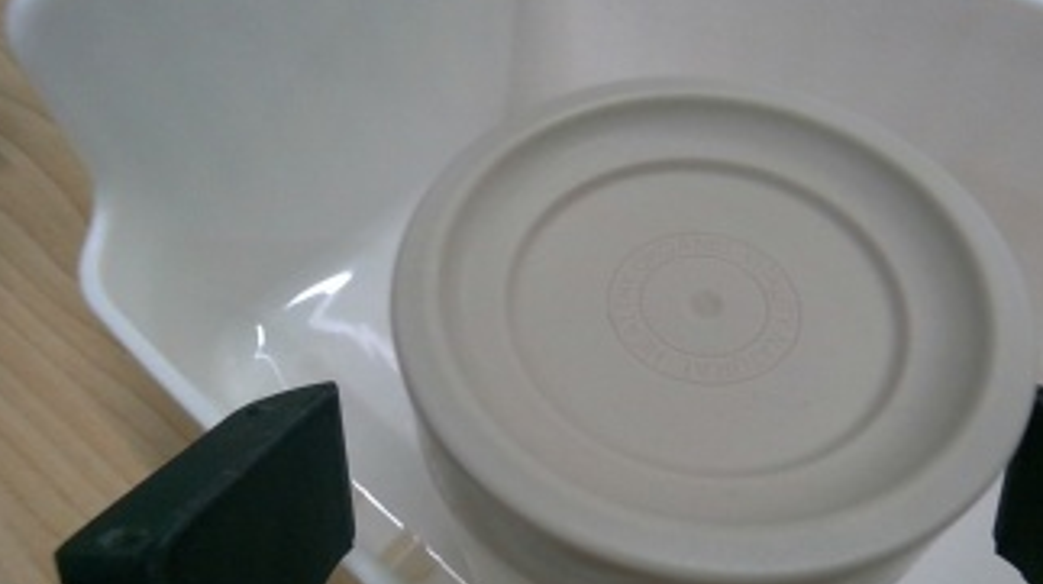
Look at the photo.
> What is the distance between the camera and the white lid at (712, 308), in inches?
3.6 inches.
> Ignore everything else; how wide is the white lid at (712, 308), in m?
0.075 metres.
